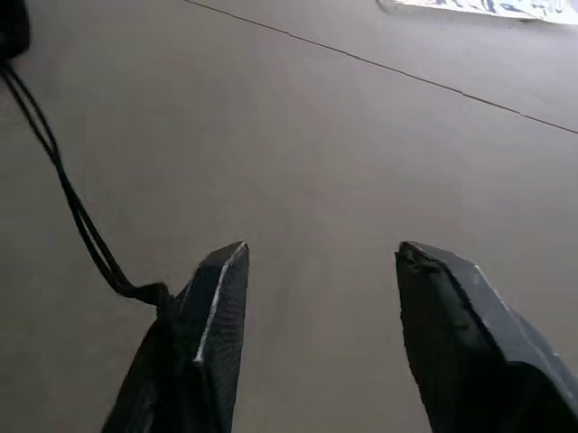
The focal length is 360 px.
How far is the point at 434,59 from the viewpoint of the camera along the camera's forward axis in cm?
30.9

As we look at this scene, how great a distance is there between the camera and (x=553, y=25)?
38.7 cm

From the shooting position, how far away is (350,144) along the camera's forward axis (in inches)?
8.78

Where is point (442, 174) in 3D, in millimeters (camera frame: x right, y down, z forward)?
(98, -28, 222)

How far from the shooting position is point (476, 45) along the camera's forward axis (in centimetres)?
33.5

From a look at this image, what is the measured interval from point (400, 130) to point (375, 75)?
0.064 meters

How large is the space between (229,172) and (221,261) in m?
0.115

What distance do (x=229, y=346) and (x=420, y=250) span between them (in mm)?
49

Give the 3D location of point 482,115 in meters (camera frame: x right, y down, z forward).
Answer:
(0.152, -0.080, 0.273)

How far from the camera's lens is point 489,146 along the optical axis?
0.251 meters

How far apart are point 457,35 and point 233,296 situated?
0.369 m

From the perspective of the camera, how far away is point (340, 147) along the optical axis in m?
0.220

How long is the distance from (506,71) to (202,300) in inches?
14.13

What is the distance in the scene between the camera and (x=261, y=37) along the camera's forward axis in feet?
0.918

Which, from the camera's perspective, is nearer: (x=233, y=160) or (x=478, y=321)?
(x=478, y=321)

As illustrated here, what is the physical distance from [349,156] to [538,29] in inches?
12.88

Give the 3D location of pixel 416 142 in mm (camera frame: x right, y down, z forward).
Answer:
(88, -52, 238)

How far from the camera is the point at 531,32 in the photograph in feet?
1.213

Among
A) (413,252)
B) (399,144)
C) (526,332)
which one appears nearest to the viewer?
(526,332)

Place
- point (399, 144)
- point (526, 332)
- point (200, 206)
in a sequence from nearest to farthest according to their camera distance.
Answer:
point (526, 332)
point (200, 206)
point (399, 144)

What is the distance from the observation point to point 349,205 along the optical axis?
191 mm

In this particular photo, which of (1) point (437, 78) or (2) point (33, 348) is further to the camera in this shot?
(1) point (437, 78)

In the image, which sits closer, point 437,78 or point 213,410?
point 213,410
